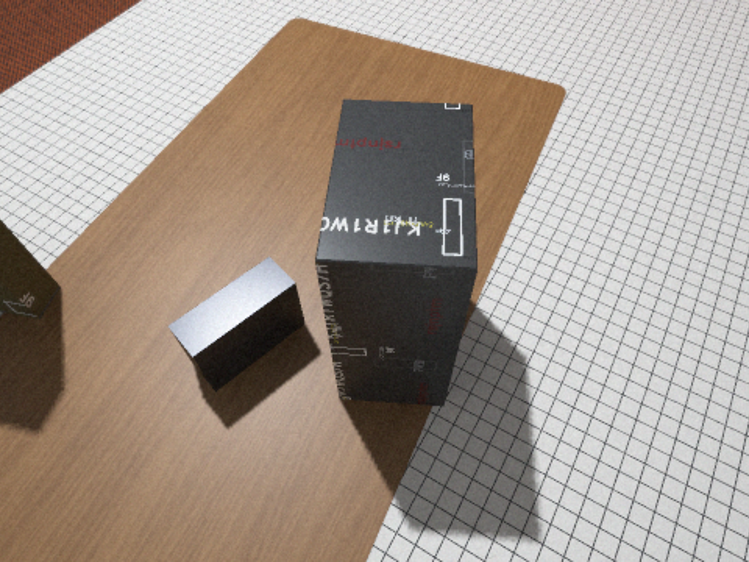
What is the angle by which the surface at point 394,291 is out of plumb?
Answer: 0°
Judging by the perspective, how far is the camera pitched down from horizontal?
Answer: 56°
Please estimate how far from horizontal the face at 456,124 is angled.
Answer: 0°
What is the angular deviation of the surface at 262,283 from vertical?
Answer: 90°
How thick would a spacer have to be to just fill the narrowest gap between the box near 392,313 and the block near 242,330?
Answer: 32 mm
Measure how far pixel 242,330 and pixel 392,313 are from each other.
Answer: 125 mm
